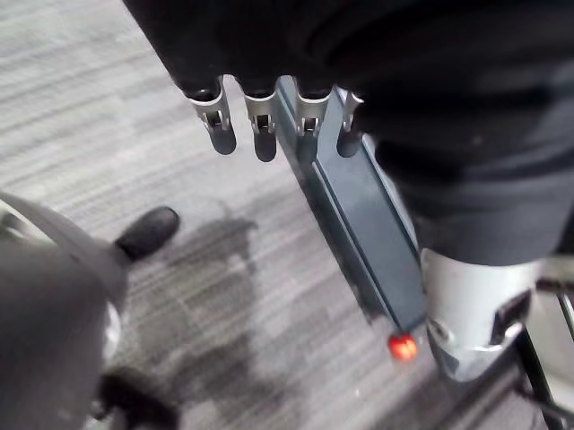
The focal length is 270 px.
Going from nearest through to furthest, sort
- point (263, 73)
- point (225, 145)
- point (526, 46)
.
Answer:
point (526, 46) → point (263, 73) → point (225, 145)

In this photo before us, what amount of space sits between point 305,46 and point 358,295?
1.655 ft

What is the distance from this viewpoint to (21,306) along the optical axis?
0.286 feet

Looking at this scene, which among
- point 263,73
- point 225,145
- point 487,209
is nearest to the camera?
point 487,209

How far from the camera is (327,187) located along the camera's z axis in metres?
0.43

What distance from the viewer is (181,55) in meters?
0.08

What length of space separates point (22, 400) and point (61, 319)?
0.098ft

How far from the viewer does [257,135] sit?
15.7 centimetres

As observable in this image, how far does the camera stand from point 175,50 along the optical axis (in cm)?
7.4

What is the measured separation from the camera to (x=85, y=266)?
0.451 feet

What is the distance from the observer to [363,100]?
2.73 inches

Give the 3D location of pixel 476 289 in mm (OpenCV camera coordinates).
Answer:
(50, 18, 76)

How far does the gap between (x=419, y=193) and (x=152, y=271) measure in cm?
48.6

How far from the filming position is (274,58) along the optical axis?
7.7 cm

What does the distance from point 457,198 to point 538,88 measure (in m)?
0.02

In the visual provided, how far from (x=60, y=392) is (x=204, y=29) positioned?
0.13 metres

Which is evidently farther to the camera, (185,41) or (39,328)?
(39,328)

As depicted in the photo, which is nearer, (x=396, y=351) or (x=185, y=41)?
(x=185, y=41)

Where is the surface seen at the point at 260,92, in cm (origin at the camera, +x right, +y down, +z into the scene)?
(-1.4, -5.5, 11.4)

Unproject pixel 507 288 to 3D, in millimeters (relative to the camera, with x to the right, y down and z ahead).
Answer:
(57, 17, 73)

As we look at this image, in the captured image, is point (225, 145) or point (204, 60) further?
point (225, 145)

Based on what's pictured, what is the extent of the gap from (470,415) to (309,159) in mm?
673

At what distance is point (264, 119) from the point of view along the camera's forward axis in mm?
145
